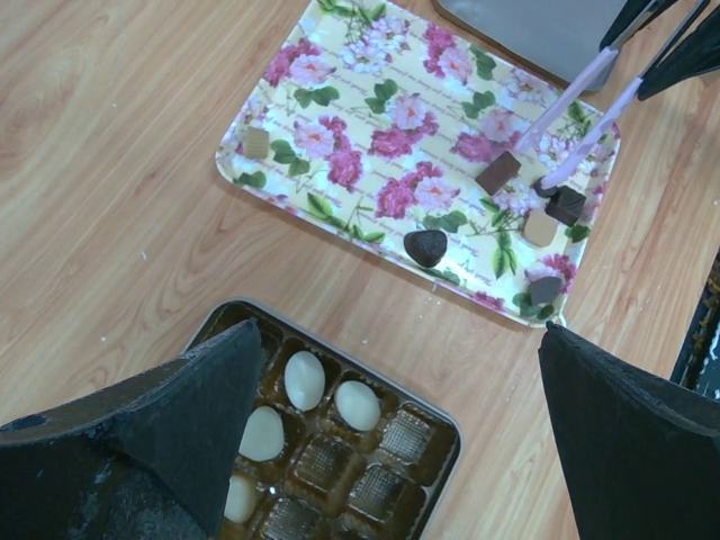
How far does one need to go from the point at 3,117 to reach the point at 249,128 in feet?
0.59

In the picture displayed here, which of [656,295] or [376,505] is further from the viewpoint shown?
[656,295]

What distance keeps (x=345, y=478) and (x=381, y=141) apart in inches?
10.29

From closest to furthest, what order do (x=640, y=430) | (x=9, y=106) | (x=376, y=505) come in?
(x=640, y=430)
(x=376, y=505)
(x=9, y=106)

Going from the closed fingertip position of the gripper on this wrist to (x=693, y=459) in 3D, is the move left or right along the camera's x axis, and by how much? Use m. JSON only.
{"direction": "right", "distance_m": 0.037}

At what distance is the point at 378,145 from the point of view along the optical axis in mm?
404

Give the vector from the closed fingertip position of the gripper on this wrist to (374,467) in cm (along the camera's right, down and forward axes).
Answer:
(-0.2, 11.6, 18.3)

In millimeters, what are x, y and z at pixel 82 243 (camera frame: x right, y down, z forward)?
(-199, -19, 370)

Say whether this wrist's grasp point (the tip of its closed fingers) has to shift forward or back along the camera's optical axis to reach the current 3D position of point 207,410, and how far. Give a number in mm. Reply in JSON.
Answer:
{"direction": "back", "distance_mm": 38}

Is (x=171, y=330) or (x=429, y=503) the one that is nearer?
(x=429, y=503)

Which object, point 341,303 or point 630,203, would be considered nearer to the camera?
point 341,303

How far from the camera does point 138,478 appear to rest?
0.272 feet

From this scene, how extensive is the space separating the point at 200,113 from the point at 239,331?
31.8 centimetres

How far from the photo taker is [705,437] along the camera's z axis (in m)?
0.07

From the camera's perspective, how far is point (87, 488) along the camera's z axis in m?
0.07

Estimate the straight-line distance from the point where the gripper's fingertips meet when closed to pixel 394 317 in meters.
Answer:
0.23

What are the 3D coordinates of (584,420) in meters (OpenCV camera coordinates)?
(0.053, 0.035, 0.109)

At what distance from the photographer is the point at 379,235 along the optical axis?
38.8 centimetres

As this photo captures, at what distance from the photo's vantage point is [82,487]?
0.07 m

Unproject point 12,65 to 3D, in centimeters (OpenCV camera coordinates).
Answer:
(-26.5, -15.7, 39.8)

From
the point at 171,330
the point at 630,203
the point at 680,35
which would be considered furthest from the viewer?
the point at 630,203

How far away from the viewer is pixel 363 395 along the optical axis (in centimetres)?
33.7

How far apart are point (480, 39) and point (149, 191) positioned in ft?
1.05

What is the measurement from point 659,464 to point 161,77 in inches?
17.07

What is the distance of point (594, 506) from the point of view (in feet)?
0.34

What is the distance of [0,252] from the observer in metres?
0.36

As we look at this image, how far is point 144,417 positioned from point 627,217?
43.7 centimetres
